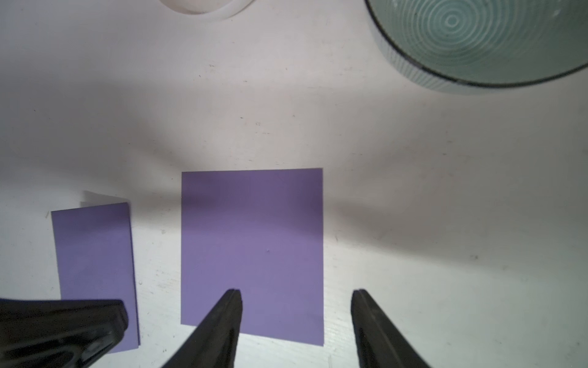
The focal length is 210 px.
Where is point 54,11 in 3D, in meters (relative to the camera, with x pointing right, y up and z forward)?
(-0.242, 0.160, 0.208)

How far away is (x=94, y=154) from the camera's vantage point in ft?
0.64

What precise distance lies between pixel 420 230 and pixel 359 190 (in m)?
0.05

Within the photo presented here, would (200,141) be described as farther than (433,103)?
Yes

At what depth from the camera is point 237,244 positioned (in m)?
0.16

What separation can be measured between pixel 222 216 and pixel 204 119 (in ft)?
0.25

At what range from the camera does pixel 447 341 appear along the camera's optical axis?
133 mm

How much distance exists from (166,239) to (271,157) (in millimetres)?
113

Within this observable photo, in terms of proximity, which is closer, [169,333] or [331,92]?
[331,92]

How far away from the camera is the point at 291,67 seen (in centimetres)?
15.7

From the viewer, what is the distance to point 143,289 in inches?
7.09

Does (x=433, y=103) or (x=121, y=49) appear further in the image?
(x=121, y=49)

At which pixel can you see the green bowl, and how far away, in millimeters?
(477, 41), 115 millimeters

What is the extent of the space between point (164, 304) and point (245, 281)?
0.08 meters

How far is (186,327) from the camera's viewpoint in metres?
0.17

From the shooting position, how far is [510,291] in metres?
0.13

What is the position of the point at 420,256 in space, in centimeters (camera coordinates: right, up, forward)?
(8.3, -4.6, 13.7)

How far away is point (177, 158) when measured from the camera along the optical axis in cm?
17.5
